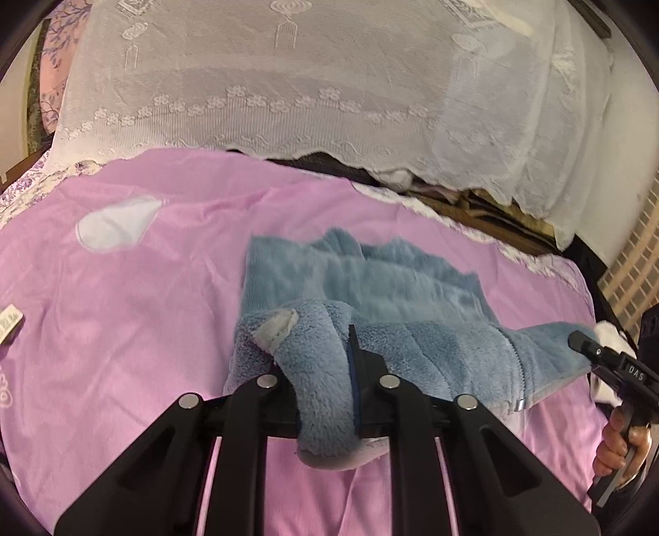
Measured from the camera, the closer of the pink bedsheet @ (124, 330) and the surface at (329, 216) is the pink bedsheet @ (124, 330).
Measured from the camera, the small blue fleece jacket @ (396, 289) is 11.3 in away.
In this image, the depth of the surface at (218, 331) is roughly 8.3 in.
